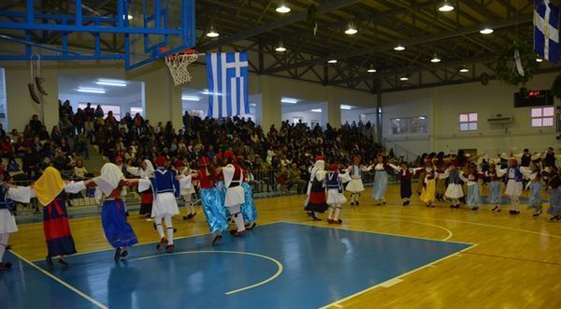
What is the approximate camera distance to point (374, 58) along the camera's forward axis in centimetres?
3080

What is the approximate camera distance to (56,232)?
782 cm

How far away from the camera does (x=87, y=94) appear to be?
28984mm

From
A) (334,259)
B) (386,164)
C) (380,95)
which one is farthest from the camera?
(380,95)

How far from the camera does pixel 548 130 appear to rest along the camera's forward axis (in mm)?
29641

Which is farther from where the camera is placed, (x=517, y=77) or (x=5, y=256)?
(x=517, y=77)

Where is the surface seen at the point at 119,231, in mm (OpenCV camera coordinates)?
(-2931, 1402, 8109)

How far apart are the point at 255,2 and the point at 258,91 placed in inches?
353

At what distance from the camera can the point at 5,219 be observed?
7.81m

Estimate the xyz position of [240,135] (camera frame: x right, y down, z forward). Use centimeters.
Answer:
(-218, -105, 2445)

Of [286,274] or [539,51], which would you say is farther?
[539,51]

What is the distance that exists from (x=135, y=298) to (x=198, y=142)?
15988 mm

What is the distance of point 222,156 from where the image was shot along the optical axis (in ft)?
33.7

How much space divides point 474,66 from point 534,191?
22.9 meters

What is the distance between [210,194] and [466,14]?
16787 millimetres

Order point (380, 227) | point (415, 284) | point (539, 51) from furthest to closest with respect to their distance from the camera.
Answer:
1. point (380, 227)
2. point (539, 51)
3. point (415, 284)

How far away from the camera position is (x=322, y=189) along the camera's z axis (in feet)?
40.4

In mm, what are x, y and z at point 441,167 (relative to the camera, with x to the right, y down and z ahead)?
(5800, 454, 16047)

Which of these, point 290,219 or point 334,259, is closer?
point 334,259

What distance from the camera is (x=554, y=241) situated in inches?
369

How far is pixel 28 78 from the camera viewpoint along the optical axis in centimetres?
1931

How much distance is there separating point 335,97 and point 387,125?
6.60 meters

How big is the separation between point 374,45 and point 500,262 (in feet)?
61.9
